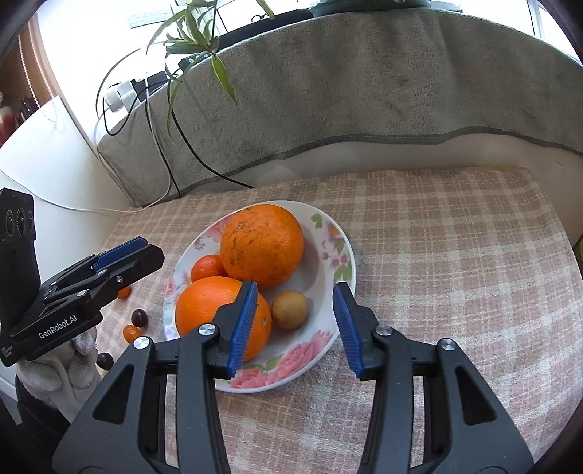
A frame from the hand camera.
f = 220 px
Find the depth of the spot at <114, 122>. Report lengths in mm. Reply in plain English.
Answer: 310 mm, roughly.
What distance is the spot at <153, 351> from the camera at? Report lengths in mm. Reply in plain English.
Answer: Looks like 61 mm.
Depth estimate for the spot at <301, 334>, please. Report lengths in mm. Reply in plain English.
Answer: 146 mm or so.
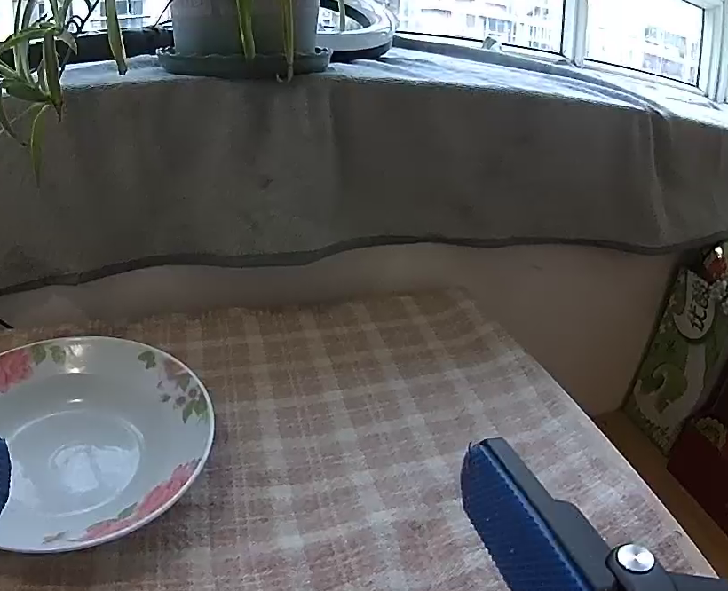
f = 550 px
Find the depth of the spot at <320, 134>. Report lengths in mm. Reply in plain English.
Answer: 416 mm, roughly.
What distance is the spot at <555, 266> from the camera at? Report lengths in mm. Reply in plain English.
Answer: Looks like 588 mm.
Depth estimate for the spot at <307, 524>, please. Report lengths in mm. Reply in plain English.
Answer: 274 mm or so.
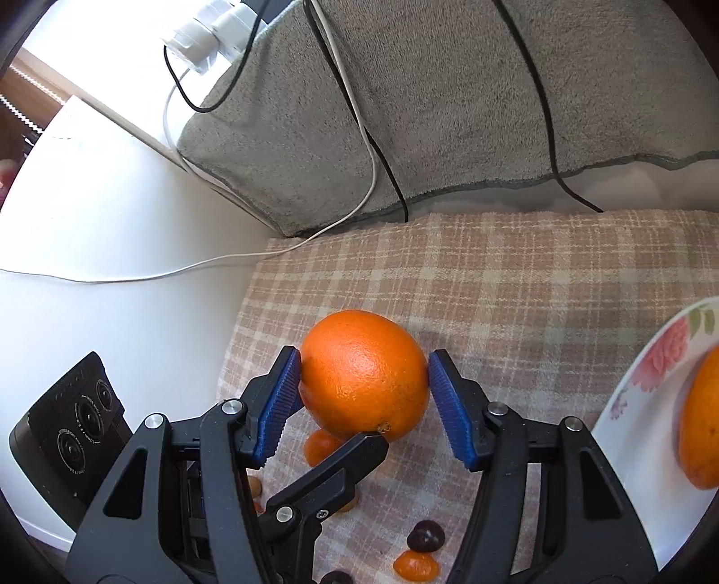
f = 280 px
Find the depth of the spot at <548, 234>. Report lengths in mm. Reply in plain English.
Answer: 157 mm, roughly.
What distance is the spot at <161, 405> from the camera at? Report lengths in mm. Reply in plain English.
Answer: Looks like 263 mm.
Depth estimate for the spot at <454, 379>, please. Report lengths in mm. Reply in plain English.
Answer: 91 mm or so.
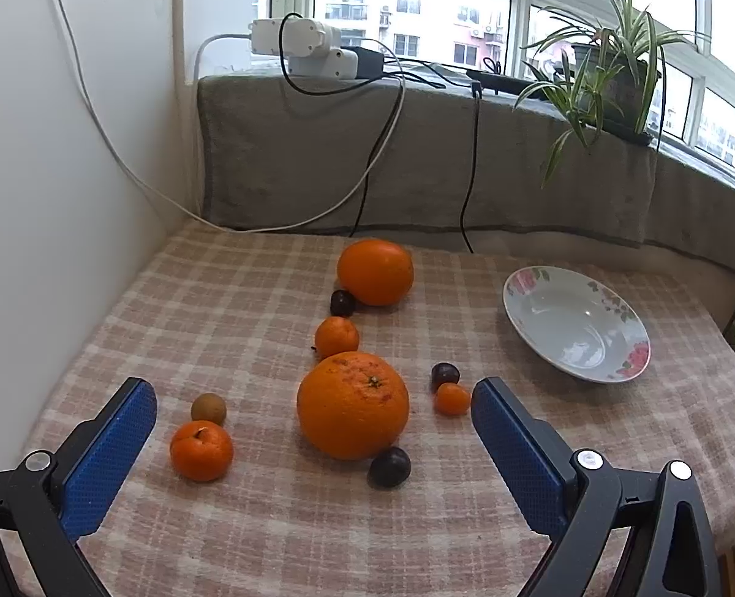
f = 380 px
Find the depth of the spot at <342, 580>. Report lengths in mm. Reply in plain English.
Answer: 171 mm, roughly.
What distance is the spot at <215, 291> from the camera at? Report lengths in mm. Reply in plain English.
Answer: Looks like 368 mm.
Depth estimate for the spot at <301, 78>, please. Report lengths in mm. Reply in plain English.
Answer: 383 mm or so.
